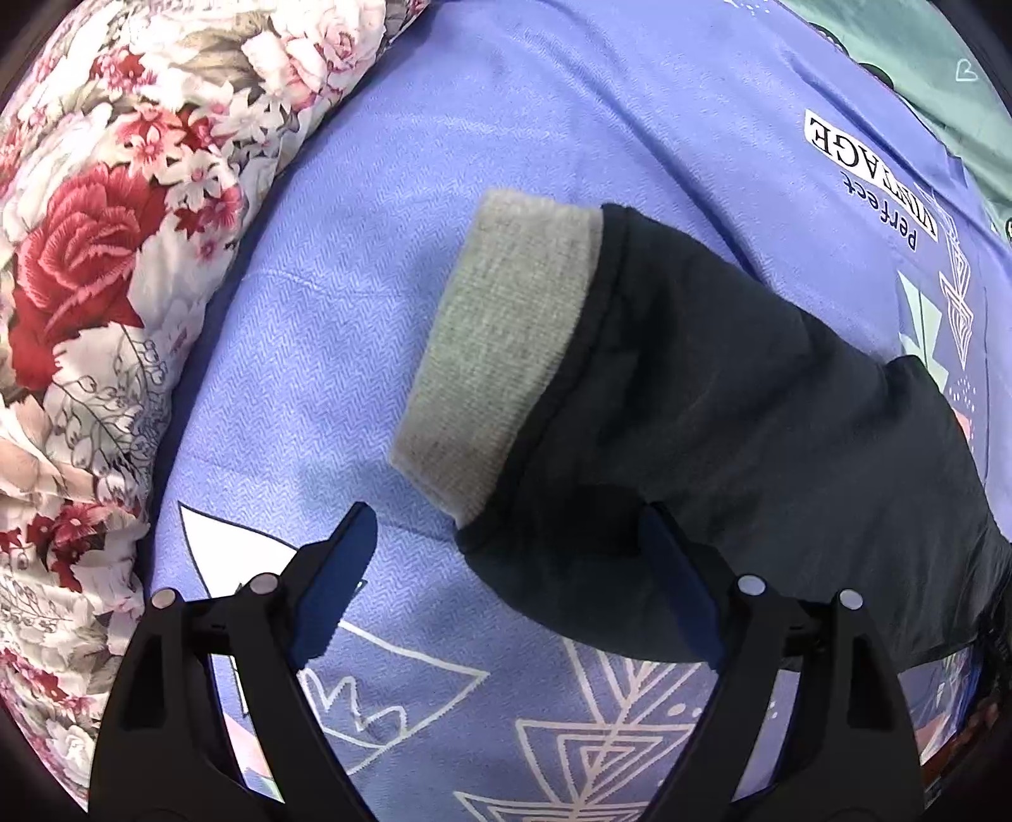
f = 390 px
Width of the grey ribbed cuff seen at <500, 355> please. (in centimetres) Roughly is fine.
3 centimetres.

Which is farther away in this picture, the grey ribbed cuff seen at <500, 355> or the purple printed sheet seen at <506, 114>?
The purple printed sheet.

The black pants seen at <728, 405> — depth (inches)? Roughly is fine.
4 inches.

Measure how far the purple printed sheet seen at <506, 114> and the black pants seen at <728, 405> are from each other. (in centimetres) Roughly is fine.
17 centimetres.

